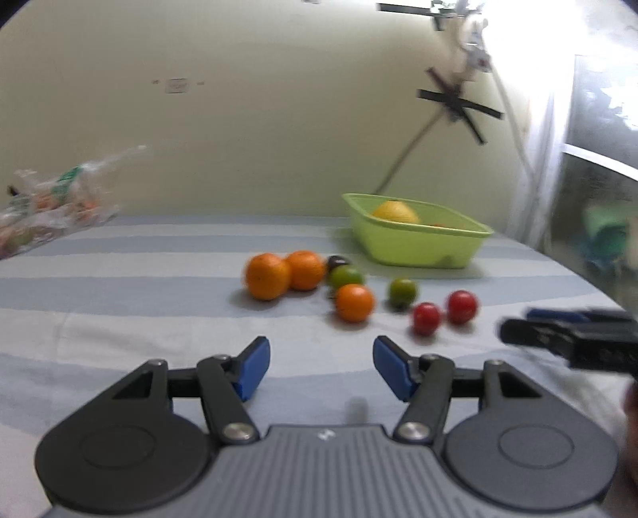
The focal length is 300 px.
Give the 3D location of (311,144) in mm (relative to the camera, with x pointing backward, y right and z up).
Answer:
(-460, -23, 215)

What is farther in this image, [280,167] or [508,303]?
[280,167]

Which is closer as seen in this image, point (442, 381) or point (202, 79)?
point (442, 381)

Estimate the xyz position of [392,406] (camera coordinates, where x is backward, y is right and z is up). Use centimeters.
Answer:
(-15.9, 3.9, -7.7)

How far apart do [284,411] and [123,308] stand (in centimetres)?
15.9

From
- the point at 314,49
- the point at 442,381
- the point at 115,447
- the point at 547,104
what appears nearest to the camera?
the point at 115,447

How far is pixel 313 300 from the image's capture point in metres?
0.251

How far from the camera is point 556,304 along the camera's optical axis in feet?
0.954

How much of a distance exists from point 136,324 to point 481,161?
672 millimetres

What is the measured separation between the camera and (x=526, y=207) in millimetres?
596

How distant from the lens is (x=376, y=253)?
333 mm

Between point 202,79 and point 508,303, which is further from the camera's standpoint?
point 202,79

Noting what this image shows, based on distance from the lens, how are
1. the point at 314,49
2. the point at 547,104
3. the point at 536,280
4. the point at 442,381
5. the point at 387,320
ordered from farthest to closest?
the point at 547,104 → the point at 314,49 → the point at 536,280 → the point at 387,320 → the point at 442,381

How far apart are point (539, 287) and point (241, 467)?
416 millimetres

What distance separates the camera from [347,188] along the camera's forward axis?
51.4 centimetres

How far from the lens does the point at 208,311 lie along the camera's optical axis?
21.9 cm

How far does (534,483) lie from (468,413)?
0.456ft

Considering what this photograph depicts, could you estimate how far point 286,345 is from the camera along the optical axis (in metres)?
0.198

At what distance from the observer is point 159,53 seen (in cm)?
31.4

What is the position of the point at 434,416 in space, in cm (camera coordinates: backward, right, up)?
(-6.3, 2.7, -3.4)

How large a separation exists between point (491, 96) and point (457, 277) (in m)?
0.466

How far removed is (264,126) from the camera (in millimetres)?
426
